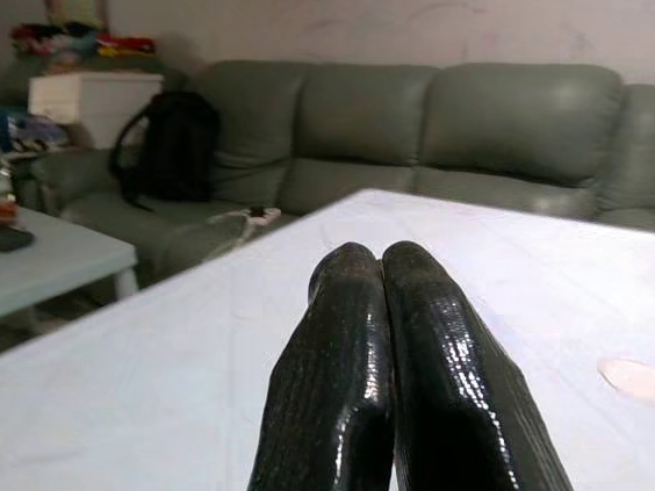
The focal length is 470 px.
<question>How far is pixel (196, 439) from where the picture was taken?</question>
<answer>The distance between the lens and pixel (196, 439) is 10.2 inches.</answer>
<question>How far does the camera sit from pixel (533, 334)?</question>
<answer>From the lens, pixel (533, 334) is about 14.5 inches away.</answer>
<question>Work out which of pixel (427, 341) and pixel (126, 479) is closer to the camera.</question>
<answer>Between pixel (427, 341) and pixel (126, 479), the lens is nearest to pixel (427, 341).</answer>
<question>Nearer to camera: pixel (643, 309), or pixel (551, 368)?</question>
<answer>When pixel (643, 309) and pixel (551, 368) are compared by distance to the camera, the closer is pixel (551, 368).</answer>
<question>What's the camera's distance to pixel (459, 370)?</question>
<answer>Relative to the camera, pixel (459, 370) sits at a depth of 2.4 inches.</answer>
